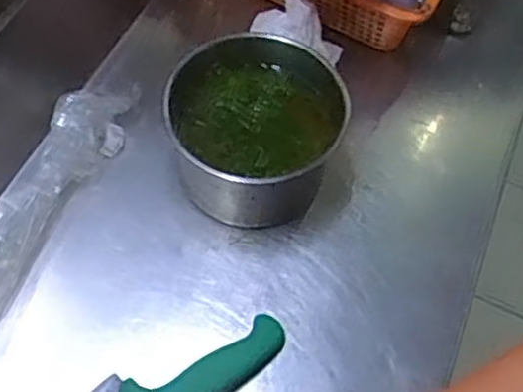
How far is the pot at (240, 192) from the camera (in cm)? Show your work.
Opposite edges: (256, 32), (256, 228)
True span ≈ 18.3 cm
Span in pixels = 228 - 32 = 196 px
Focal length ≈ 720 px
Depth = focal length · true span / span in pixels = 720 · 18.3 / 196 = 67.2 cm
